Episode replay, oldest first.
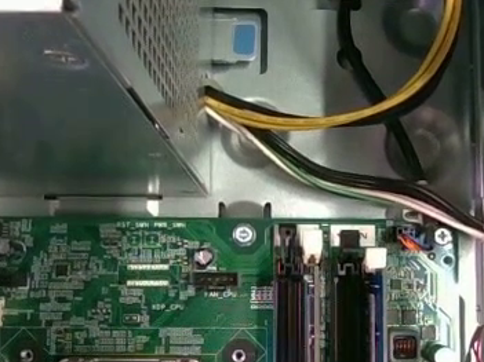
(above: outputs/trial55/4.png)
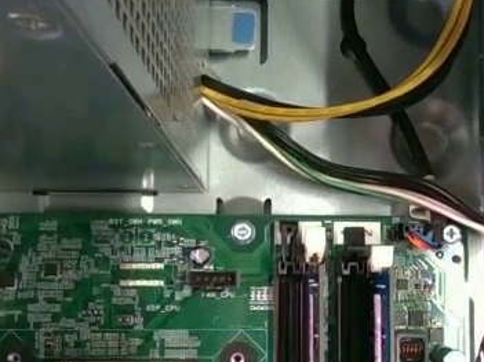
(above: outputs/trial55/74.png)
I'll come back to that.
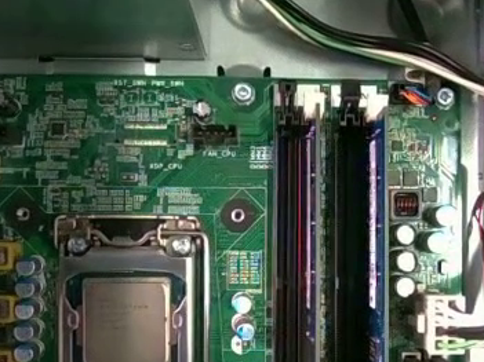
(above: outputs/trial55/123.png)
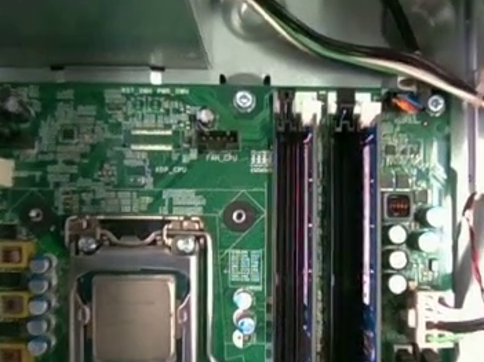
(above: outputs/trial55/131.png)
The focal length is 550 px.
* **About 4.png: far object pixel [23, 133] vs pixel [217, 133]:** pixel [217, 133]
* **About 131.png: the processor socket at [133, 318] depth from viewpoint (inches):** 7.7
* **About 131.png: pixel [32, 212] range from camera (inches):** 8.2
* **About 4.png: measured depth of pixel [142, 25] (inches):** 3.9
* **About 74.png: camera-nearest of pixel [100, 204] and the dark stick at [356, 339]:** dark stick at [356, 339]
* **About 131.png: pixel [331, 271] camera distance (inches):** 7.8
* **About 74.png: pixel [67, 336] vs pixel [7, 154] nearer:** pixel [7, 154]
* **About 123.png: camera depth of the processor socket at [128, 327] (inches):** 7.3
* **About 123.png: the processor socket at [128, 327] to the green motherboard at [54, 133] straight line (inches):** 2.9
